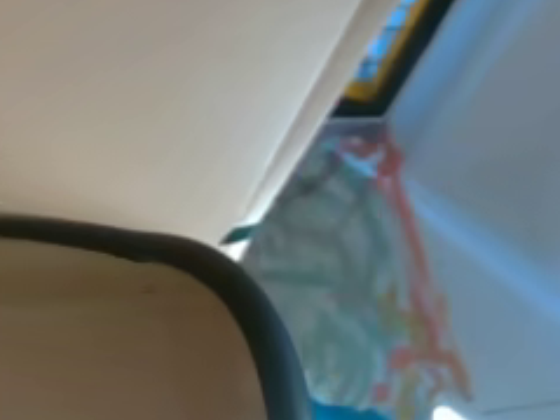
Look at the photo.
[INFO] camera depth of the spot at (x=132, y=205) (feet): 3
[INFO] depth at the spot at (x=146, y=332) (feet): 3
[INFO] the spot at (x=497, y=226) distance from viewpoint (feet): 8
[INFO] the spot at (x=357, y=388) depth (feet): 8
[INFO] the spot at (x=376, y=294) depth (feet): 8
